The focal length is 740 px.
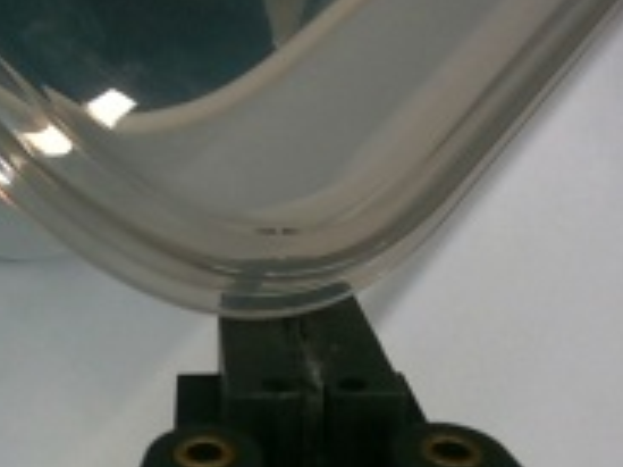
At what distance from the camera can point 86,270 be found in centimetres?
16.3

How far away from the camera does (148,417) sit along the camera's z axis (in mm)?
159

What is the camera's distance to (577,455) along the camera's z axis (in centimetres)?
21.1

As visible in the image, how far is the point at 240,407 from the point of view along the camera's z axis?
0.079m

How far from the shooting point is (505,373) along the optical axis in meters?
0.209

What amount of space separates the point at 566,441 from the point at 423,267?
0.206ft

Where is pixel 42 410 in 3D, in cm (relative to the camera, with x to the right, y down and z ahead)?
(-5.7, 3.8, 14.9)

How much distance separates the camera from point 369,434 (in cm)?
7.9

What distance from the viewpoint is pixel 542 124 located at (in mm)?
249

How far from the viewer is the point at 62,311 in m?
0.158

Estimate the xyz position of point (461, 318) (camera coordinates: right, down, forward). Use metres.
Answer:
(0.040, 0.024, 0.208)

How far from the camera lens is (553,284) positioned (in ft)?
0.747

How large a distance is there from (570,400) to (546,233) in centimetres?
5.0

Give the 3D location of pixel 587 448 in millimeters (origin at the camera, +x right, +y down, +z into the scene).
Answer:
(76, 60, 214)
